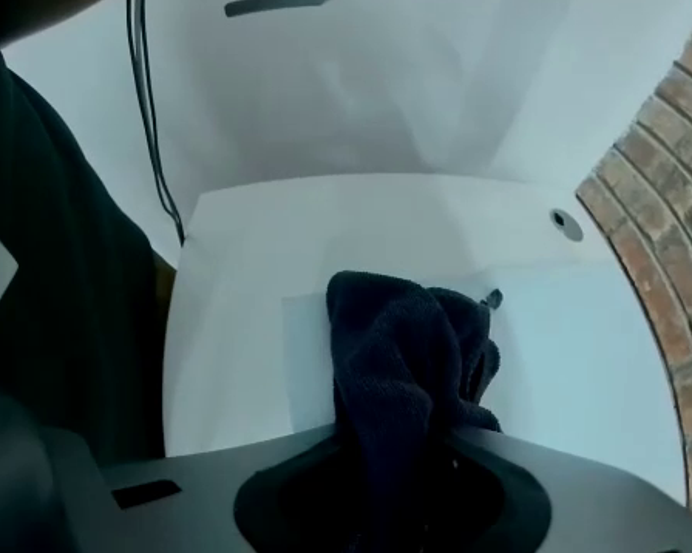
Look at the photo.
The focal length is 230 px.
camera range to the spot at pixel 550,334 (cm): 18
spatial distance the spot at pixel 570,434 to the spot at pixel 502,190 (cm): 32
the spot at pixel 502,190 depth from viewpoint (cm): 29
